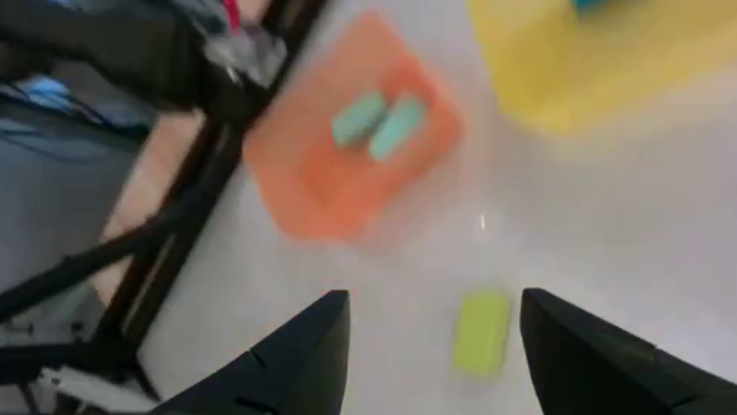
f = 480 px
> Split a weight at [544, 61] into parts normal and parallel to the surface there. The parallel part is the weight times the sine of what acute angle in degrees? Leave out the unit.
1
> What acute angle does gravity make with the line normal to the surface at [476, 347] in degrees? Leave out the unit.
8
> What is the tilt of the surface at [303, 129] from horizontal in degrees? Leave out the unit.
75
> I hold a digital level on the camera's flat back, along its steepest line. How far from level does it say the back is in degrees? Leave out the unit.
36
